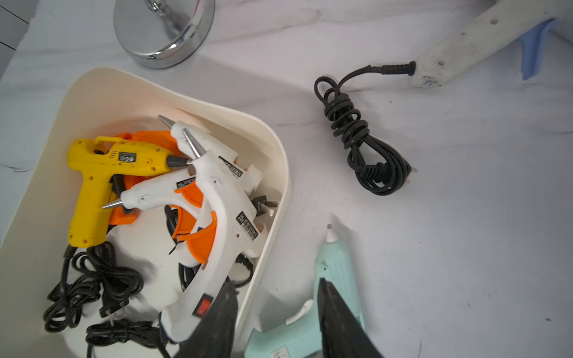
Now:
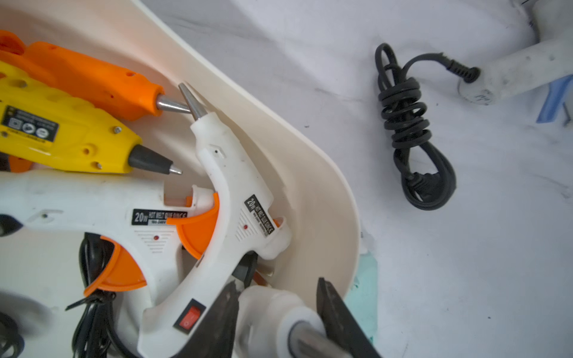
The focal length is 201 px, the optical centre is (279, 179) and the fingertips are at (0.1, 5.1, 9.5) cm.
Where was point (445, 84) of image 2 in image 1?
[395, 83]
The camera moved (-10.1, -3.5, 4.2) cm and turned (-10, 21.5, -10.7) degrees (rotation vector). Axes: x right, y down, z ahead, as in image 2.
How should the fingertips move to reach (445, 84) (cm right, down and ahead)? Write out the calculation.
Same point in image 1: (395, 83)
Lens distortion: small
With the camera's turn undone = (395, 83) rotated by (10, -21.5, 10.7) degrees = (332, 70)
Parallax in x = 332 − 445 = -113 px
Pixels from centre = 332 − 279 = 53 px
Depth = (focal length × move right − pixels from centre × move ahead) / parallax = (201 × (-10.1) − 53 × 4.2) / (-113) = (-2030.1 − 222.6) / (-113) = -2252.7 / (-113) = 19.9 cm
Right of the camera ≈ 16.5 cm
Down from the camera ≈ -8.8 cm
From the fingertips = (right, down, depth) − fingertips = (16.5, -8.8, 19.9) − (0.1, 5.1, 9.5) = (16.4, -13.9, 10.4) cm
Would closing now pinch that exact spot? no
